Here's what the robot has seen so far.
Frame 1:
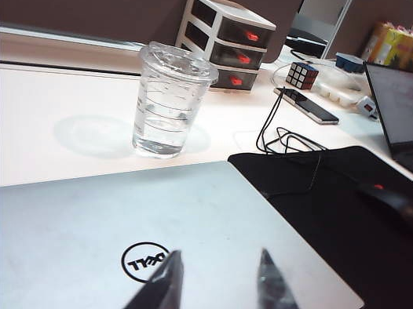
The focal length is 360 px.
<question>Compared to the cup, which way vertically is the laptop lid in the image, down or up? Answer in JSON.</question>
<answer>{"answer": "down"}</answer>
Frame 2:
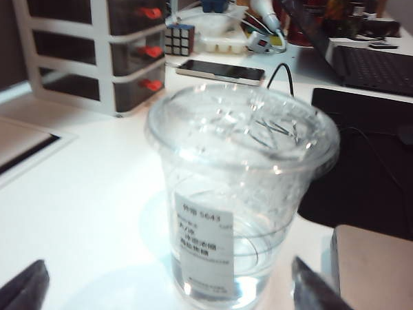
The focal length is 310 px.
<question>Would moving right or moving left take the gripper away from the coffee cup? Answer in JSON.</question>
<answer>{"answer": "left"}</answer>
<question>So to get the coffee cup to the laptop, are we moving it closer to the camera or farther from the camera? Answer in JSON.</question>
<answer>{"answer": "farther"}</answer>
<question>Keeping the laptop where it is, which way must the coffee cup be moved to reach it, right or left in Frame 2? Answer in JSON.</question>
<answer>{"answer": "right"}</answer>
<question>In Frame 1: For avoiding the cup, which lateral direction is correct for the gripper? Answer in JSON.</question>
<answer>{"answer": "right"}</answer>
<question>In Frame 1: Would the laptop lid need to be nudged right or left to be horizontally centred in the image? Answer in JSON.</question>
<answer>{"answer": "right"}</answer>
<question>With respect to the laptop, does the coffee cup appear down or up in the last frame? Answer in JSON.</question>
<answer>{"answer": "up"}</answer>
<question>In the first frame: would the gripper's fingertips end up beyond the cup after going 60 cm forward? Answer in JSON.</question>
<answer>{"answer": true}</answer>
